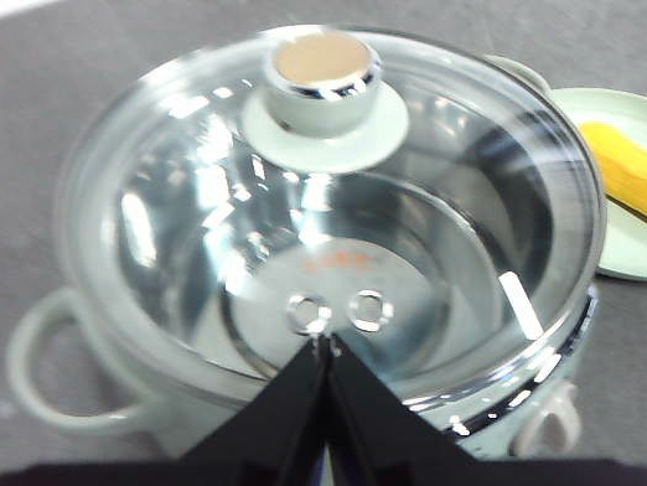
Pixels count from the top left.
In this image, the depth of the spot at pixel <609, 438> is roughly 318 mm.
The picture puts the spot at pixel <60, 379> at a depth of 356 mm.
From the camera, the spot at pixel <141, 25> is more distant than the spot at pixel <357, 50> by 409 mm.
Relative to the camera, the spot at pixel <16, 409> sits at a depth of 344 mm.
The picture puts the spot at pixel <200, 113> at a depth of 312 mm.
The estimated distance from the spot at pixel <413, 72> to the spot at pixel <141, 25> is 437 mm.
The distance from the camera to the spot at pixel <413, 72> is 306 mm.
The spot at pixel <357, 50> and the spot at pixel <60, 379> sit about 276 mm from each other.
